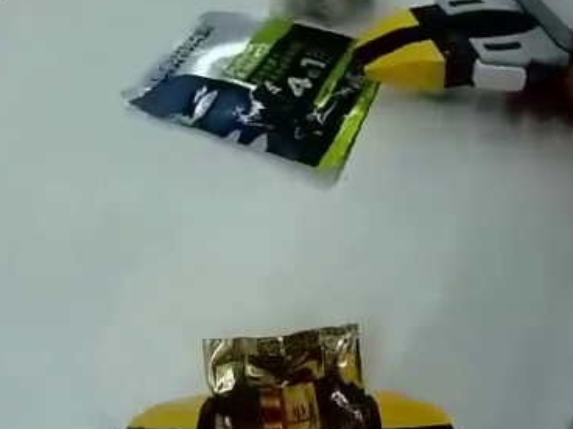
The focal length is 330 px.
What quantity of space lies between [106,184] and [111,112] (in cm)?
6.0

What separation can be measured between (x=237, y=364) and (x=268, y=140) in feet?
0.40

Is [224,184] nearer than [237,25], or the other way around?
[224,184]

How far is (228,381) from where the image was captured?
0.10 m

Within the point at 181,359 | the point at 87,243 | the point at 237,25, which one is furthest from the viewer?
the point at 237,25

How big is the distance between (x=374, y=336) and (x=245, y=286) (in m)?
0.07

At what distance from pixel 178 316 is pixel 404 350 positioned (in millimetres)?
113

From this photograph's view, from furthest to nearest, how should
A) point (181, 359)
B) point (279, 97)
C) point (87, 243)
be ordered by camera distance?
point (279, 97) → point (87, 243) → point (181, 359)

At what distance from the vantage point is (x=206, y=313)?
15.4cm

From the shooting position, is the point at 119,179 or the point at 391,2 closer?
the point at 119,179

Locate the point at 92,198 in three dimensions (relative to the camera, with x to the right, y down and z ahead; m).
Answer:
(-0.121, -0.013, 0.182)

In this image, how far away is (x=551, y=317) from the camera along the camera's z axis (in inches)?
5.41

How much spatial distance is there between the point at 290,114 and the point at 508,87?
132 mm

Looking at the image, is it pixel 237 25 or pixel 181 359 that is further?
pixel 237 25

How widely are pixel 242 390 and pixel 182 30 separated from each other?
262mm

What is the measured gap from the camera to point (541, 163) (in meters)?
0.17

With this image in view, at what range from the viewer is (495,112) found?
189 mm

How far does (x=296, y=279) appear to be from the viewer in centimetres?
15.7

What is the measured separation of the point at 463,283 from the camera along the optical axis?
0.494ft

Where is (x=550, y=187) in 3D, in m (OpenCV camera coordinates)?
(0.175, -0.023, 0.167)

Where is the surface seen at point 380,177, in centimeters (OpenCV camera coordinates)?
(5.1, -2.0, 17.4)

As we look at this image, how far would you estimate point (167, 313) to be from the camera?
0.15m

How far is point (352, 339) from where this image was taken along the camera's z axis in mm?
106
